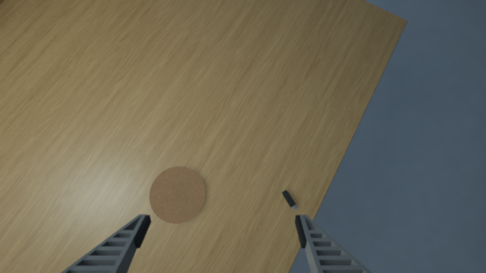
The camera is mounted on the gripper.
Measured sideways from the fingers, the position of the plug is 9.6 cm to the right.
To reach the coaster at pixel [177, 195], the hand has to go left.
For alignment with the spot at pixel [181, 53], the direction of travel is left.
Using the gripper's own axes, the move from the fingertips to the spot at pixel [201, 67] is 7.0 cm to the left, 0.8 cm up and 39.9 cm forward.
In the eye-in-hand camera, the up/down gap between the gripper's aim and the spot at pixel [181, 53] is 3.2 cm up.
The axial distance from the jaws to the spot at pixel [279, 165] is 26.8 cm.
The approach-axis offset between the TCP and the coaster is 22.5 cm.
